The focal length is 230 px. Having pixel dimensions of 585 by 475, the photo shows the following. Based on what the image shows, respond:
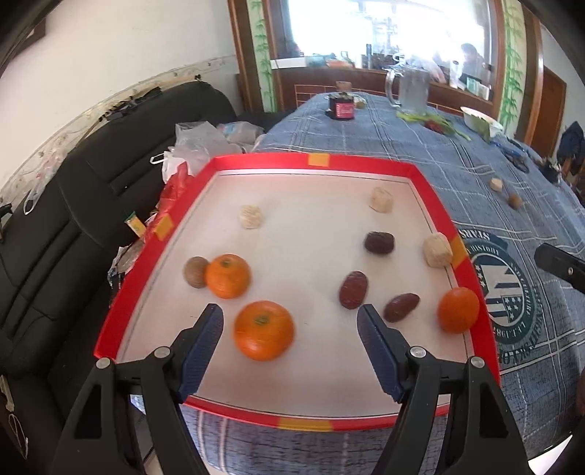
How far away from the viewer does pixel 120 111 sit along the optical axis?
67.8 centimetres

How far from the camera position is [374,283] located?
0.16 metres

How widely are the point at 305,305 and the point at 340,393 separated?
0.208 feet

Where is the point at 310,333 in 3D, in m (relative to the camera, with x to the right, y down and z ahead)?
(0.013, 0.055, 0.135)

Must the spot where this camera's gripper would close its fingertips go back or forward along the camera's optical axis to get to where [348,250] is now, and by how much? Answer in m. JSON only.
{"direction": "forward", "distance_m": 0.051}

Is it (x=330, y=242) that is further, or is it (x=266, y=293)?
(x=330, y=242)

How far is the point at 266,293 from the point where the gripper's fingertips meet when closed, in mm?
30

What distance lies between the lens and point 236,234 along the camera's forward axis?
19.8 cm

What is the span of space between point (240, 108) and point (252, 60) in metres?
0.40

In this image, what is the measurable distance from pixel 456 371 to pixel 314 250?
0.456 feet

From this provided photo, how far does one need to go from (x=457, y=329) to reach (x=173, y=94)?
4.206 feet

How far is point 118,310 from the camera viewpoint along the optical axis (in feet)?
0.39

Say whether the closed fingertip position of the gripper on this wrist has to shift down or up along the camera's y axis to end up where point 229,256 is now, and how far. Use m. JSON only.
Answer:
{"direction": "up", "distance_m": 0.028}

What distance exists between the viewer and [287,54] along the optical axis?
3.145 ft

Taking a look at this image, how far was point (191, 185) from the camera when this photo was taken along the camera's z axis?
0.723 feet

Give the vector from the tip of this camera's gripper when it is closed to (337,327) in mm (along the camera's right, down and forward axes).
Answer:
(31, 17, 7)

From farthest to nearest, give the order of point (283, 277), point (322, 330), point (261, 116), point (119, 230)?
point (261, 116), point (119, 230), point (283, 277), point (322, 330)

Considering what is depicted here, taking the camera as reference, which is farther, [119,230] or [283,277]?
[119,230]

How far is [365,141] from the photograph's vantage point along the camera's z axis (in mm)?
345

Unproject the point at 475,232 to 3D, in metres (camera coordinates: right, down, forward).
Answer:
(0.210, -0.017, 0.191)

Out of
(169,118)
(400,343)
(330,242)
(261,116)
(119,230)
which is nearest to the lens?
(400,343)

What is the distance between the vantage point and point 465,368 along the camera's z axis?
0.06m

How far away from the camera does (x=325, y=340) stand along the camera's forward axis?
0.433 ft

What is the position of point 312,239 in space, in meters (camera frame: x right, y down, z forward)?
(0.018, -0.007, 0.191)

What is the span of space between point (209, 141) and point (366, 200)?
0.62 meters

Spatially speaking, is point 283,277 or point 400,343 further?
point 283,277

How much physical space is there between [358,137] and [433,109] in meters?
0.42
